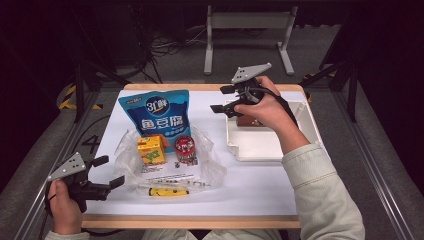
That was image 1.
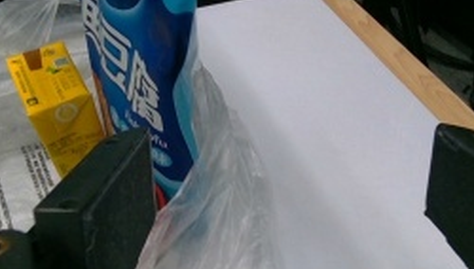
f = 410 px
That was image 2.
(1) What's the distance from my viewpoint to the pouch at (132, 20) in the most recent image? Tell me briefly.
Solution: 8.3 inches from the camera.
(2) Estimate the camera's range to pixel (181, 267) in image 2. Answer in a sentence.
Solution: I'd estimate 9.4 inches.
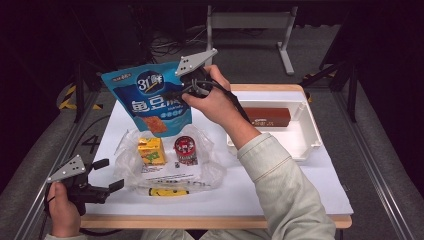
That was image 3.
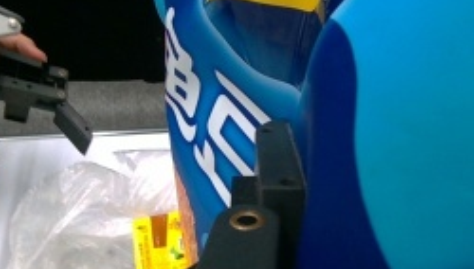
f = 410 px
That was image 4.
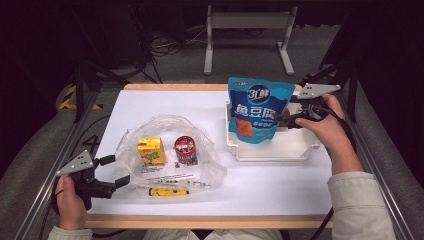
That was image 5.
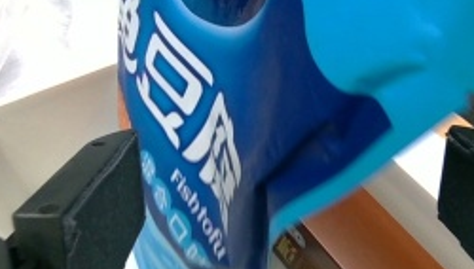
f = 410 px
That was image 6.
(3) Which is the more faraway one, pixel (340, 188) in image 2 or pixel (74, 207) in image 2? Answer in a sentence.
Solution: Pixel (340, 188) in image 2 is further.
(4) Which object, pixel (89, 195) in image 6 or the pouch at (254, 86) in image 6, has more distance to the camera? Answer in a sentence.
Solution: It's the pouch at (254, 86) in image 6.
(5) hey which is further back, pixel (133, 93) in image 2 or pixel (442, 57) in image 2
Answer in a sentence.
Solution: Pixel (442, 57) in image 2 is further away.
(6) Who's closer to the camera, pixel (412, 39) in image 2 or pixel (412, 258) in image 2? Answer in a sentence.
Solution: Pixel (412, 258) in image 2 is nearer the lens.
